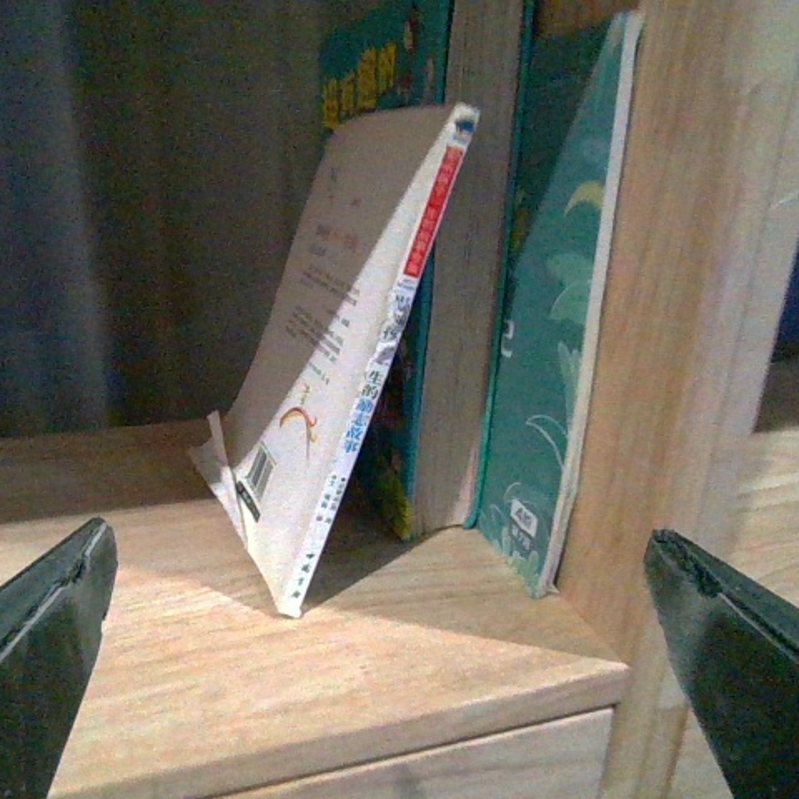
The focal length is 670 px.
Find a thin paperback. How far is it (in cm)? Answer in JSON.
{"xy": [352, 368], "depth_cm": 25.5}
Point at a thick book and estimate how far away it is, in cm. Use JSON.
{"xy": [470, 285], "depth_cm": 28.8}
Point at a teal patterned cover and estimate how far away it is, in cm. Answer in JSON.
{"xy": [556, 333], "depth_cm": 25.9}
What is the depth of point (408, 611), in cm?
27.8
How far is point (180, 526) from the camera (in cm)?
34.5
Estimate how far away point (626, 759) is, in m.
0.266
